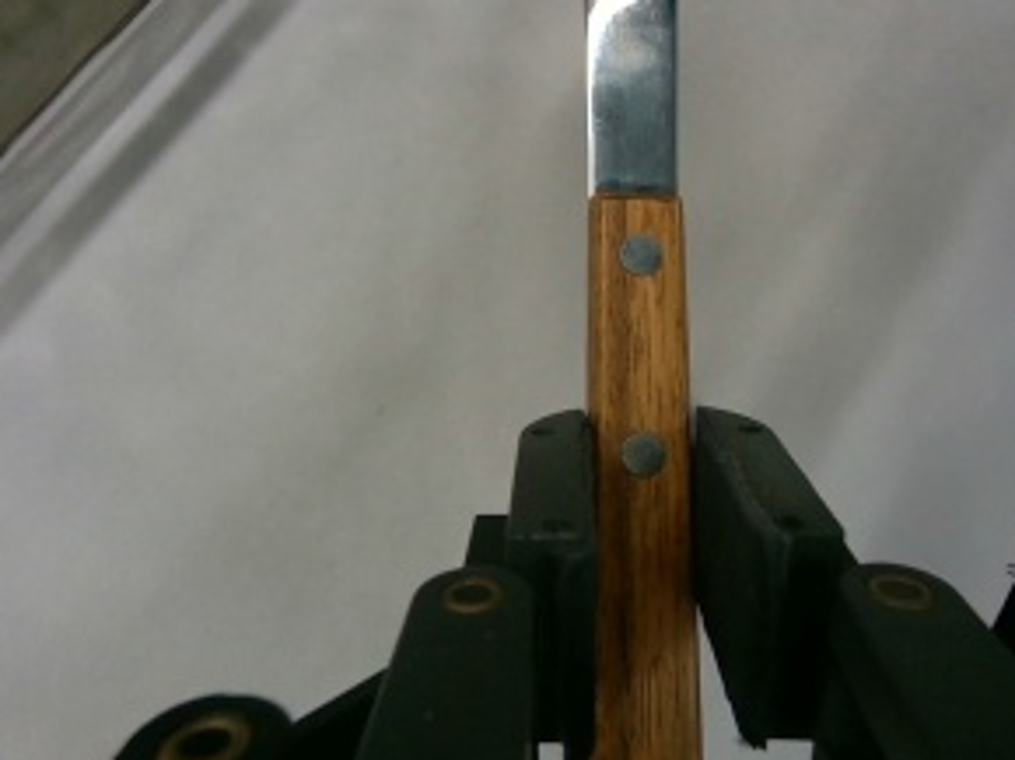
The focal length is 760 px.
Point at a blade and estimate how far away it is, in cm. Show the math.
Location: (645, 68)
Edges: (589, 96), (673, 96)
Size in pixels = 673 - 589 = 84 px
Physical size ≈ 1.0 cm
Depth = focal length × physical size / size in pixels = 760 × 1.0 / 84 = 9.0 cm
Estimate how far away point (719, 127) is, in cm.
18.9
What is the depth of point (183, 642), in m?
0.15
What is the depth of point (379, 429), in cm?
16.7
